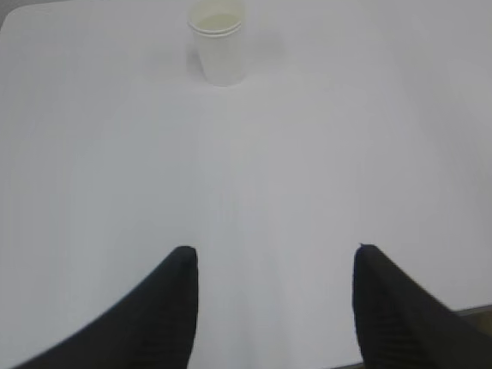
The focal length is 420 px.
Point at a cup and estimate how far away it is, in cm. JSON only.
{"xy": [215, 17], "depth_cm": 50.4}
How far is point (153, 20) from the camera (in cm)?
62.4
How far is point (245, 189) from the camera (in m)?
0.431
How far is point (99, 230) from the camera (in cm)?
40.7
